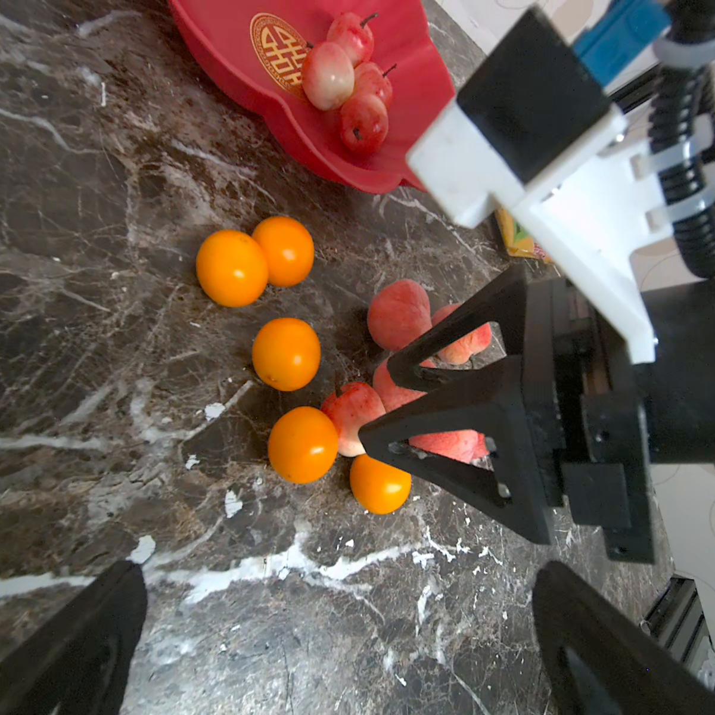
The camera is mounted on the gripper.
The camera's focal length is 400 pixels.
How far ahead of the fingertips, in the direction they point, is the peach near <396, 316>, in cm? 16.0 cm from the fingertips.
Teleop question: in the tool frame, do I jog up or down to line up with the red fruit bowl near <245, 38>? Move the gripper up.
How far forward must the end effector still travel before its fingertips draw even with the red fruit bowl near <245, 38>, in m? Looks like 0.248 m.
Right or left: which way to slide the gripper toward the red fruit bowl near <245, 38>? Pretty sure it's left.
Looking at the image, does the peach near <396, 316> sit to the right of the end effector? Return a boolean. true
